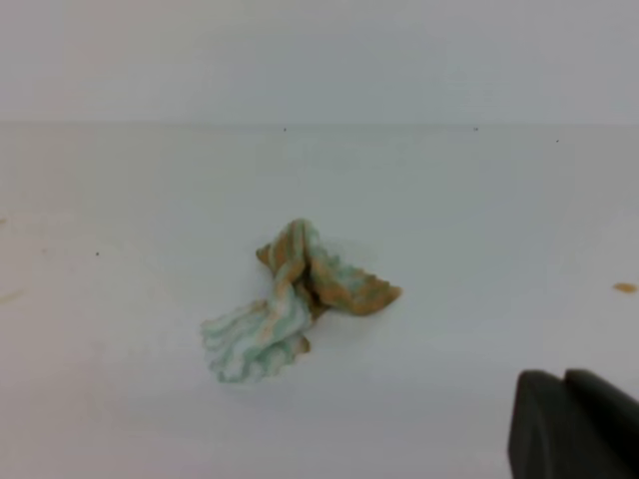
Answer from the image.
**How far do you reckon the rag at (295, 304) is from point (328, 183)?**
183 millimetres.

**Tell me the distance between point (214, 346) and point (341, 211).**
173 millimetres.

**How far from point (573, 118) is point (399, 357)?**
343 millimetres.

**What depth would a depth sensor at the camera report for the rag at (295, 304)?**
351 millimetres.

